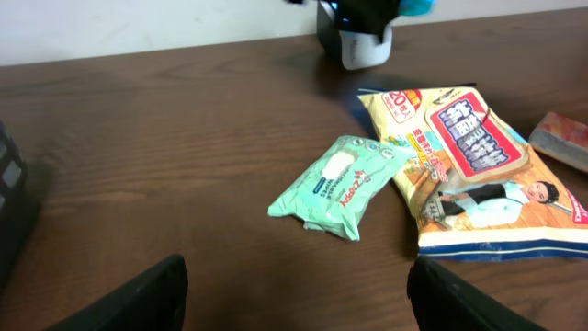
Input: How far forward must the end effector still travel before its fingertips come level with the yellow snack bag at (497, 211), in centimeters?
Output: 10.1
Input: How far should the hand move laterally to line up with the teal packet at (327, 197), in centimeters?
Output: 2.6 right
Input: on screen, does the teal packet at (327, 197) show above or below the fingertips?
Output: above
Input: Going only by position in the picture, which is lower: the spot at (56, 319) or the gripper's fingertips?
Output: the spot at (56, 319)
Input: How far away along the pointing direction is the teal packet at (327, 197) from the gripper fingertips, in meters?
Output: 0.136
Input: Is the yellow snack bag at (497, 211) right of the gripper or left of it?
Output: right
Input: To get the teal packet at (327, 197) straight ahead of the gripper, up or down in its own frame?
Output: down
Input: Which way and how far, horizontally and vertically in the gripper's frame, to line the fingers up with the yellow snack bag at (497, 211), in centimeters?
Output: 14.2 right and 4.8 down
